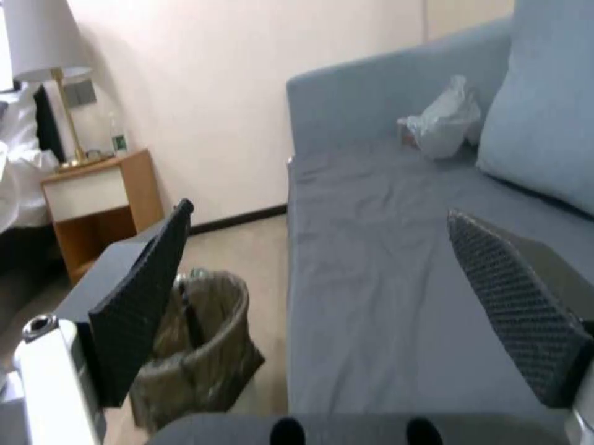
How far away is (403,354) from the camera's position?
336mm

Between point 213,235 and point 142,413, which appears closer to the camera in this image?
point 142,413

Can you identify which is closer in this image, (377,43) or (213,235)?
(377,43)

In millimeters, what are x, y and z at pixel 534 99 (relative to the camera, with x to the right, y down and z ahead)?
(487, -190, 615)

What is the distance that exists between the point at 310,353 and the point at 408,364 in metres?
0.112

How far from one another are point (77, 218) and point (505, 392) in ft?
5.922

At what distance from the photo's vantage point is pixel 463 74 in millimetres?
1009

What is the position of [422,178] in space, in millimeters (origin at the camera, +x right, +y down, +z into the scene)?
(337, -88, 817)

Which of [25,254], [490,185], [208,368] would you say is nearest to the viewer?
[208,368]

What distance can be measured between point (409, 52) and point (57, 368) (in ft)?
5.206

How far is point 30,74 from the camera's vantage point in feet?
4.301

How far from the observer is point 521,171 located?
0.625 metres

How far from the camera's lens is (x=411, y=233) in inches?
22.35

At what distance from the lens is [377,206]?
27.78 inches

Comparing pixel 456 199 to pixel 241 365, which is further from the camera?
pixel 456 199

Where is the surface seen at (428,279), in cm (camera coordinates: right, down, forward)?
(19.1, 6.4, 44.3)

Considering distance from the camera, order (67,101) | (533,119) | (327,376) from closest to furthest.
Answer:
(327,376)
(533,119)
(67,101)

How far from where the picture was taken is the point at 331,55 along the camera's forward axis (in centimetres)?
156.0

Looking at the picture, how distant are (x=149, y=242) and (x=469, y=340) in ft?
1.160

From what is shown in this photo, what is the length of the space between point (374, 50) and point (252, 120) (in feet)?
2.276

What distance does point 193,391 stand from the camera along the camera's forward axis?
479mm

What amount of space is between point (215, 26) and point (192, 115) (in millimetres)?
357

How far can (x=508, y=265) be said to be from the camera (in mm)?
90
